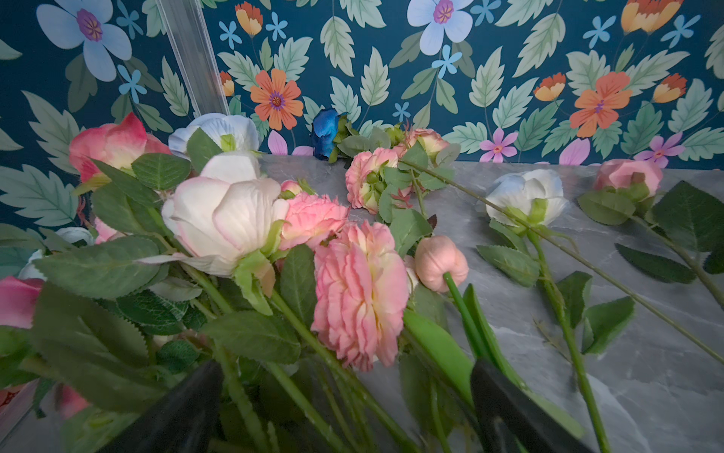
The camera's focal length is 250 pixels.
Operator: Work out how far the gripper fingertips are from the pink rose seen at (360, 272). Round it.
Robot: Estimated at 2 in.
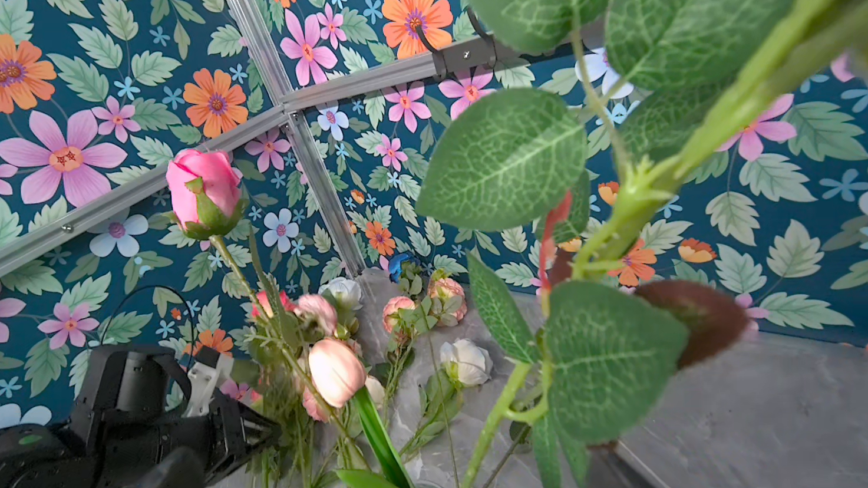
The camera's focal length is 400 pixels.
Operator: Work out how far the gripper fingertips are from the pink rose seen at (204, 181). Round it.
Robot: Estimated at 9 in.
